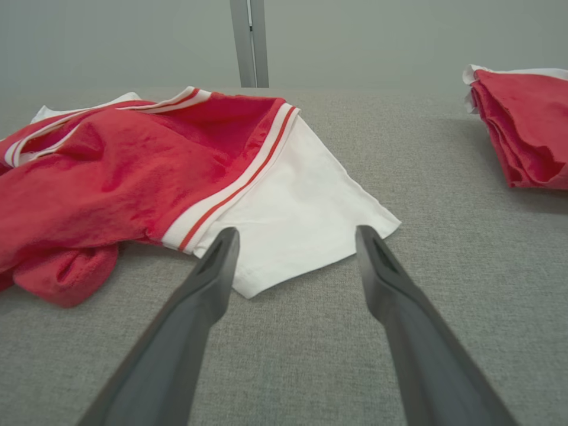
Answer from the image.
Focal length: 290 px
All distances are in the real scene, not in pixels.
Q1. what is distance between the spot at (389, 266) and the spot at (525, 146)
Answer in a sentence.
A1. distance from the spot at (389, 266) to the spot at (525, 146) is roughly 20.5 cm

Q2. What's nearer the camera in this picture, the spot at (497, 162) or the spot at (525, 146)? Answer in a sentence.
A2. Of the spot at (497, 162) and the spot at (525, 146), the lower depth value goes to the spot at (525, 146).

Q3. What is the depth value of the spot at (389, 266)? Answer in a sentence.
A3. The camera sees the spot at (389, 266) at a depth of 8.9 cm.

